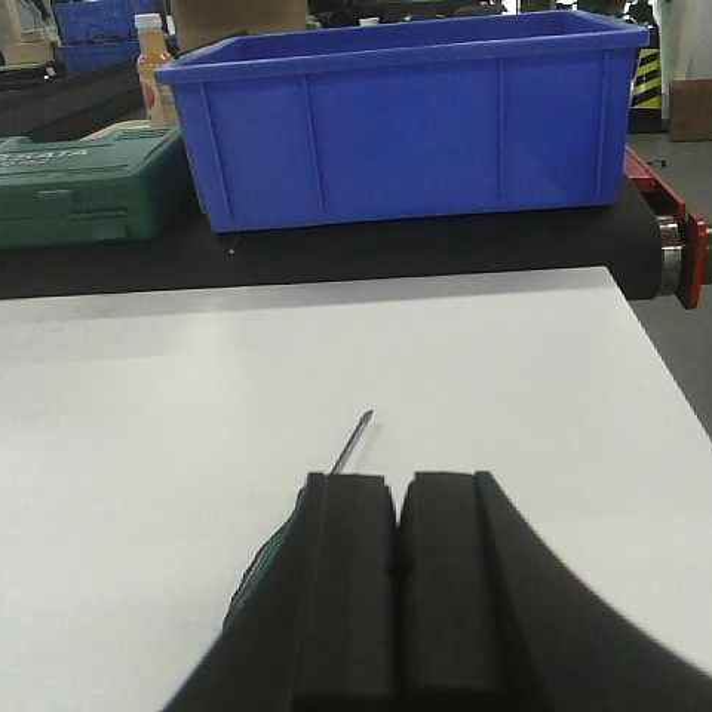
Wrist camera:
Is the shaft at x=353, y=444 left or right of the gripper, and by how much? Tell me briefly. -> Best guess: 2.8 cm to the left.
Robot self-check: advance 70 cm in gripper direction; still short of the shaft at x=353, y=444? Write 1 for yes and 0 for no. -> 0
